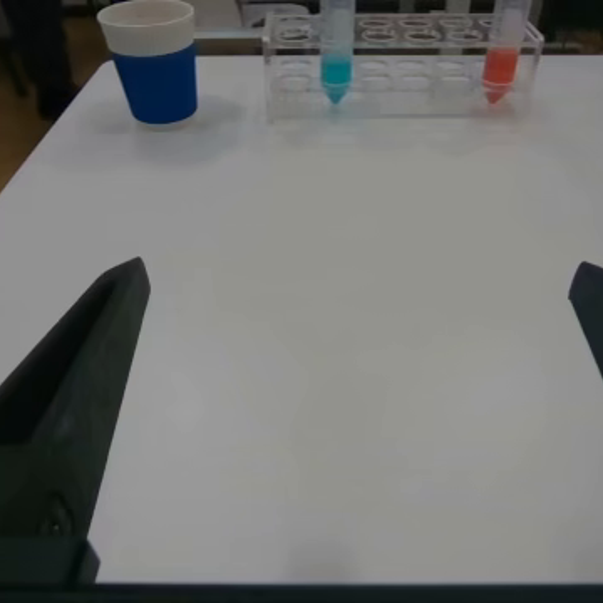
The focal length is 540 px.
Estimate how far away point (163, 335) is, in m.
0.308
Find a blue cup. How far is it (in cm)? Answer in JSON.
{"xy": [149, 77], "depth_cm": 45.1}
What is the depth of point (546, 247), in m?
0.365
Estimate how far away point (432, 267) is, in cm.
35.0
